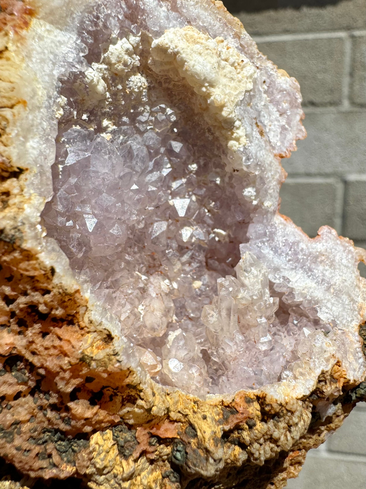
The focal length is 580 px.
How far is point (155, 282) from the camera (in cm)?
14.7
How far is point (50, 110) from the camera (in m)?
0.123
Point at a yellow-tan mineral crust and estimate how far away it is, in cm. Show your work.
Location: (207, 77)
Endpoints: (169, 29), (245, 142)
Span in the image = sqrt((245 - 169)^2 + (142 - 29)^2) = 136 px
Actual span: about 3.2 cm
Distance = focal length * actual span / span in the image = 580 * 3.2 / 136 = 13.6 cm
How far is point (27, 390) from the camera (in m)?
0.124
